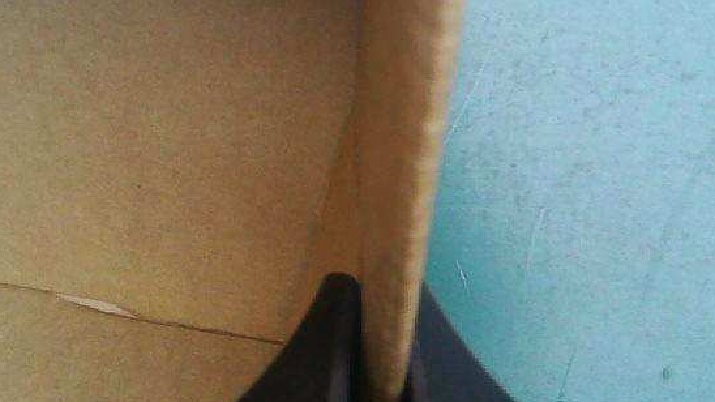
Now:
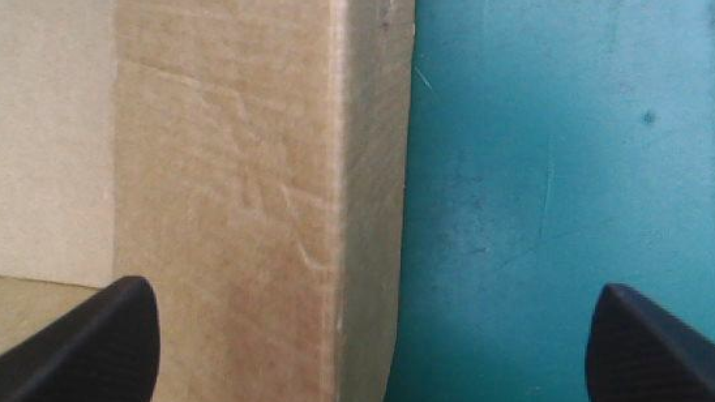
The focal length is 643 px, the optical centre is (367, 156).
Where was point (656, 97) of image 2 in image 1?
[676, 355]
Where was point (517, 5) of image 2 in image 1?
[567, 231]
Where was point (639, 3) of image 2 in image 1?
[679, 263]
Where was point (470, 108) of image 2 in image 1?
[499, 315]
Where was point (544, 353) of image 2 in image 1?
out of view
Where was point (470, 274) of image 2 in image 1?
out of view
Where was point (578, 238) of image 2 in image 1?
out of view
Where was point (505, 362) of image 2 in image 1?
out of view
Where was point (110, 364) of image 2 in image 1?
on the gripper
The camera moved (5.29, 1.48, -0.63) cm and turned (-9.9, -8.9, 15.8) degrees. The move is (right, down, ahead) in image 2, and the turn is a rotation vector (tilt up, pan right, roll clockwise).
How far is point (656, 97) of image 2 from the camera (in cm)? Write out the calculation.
Same point in image 1: (676, 355)
Lens distortion: small
Corrected for the turn = (676, 355) rotated by (9.9, 8.9, -15.8) degrees = (830, 142)
Disparity in x = 830 − 656 = 174 px
Pixels from centre = 830 − 367 = 463 px
Depth = (focal length × move right − pixels from centre × move ahead) ÷ disparity = (643 × 5.29 − 463 × (-0.63)) ÷ 174 = (3401.47 − (-291.69)) ÷ 174 = 3693.16 ÷ 174 = 21.2 cm
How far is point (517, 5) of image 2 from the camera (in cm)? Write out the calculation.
Same point in image 1: (567, 231)
Lens distortion: small
Corrected for the turn = (567, 231) rotated by (9.9, 8.9, -15.8) degrees = (681, 46)
Disparity in x = 681 − 517 = 164 px
Pixels from centre = 681 − 367 = 314 px
Depth = (focal length × move right − pixels from centre × move ahead) ÷ disparity = (643 × 5.29 − 314 × (-0.63)) ÷ 164 = (3401.47 − (-197.82)) ÷ 164 = 3599.29 ÷ 164 = 21.9 cm
